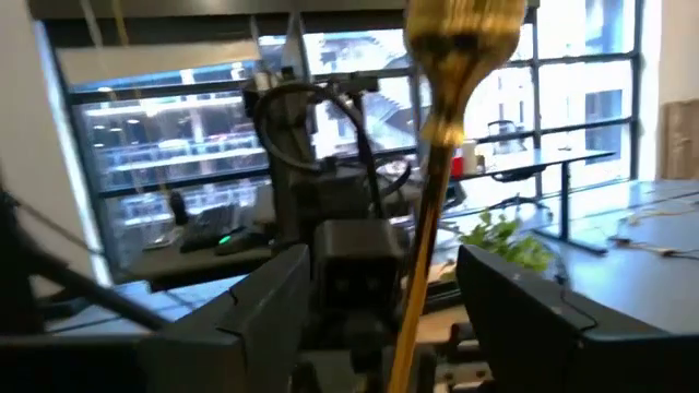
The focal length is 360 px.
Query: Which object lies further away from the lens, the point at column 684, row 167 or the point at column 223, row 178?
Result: point at column 684, row 167
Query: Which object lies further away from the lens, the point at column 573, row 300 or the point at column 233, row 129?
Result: point at column 233, row 129
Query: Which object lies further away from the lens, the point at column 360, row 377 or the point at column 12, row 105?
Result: point at column 12, row 105
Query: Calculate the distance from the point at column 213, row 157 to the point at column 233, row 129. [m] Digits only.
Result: 0.32
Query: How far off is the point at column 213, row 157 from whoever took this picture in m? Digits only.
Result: 3.26
